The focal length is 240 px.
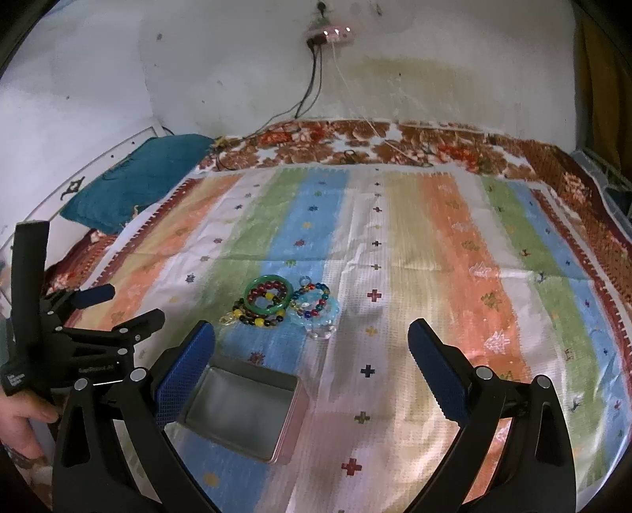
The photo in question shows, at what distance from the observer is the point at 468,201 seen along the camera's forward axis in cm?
50.2

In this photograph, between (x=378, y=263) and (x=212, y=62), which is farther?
(x=212, y=62)

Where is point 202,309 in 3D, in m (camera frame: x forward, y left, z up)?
(0.358, 0.182, -0.084)

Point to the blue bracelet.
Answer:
(318, 306)

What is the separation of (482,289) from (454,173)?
1.415 feet

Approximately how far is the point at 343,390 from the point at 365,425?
0.050 metres

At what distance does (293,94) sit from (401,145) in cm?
47.8

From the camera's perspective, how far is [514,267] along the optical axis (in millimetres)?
335

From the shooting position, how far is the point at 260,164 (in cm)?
78.3

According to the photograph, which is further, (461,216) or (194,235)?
(194,235)

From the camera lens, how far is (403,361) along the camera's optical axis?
26.0 cm

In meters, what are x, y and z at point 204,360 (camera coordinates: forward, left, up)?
(0.095, 0.050, -0.046)

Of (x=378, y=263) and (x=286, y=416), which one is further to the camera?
(x=378, y=263)

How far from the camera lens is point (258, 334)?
0.321m

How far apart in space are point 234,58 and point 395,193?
89.6 cm

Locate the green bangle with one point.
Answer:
(268,298)

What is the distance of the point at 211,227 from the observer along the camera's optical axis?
1.752 ft

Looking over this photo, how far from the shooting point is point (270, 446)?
20.2 cm

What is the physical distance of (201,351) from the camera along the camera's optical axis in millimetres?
93
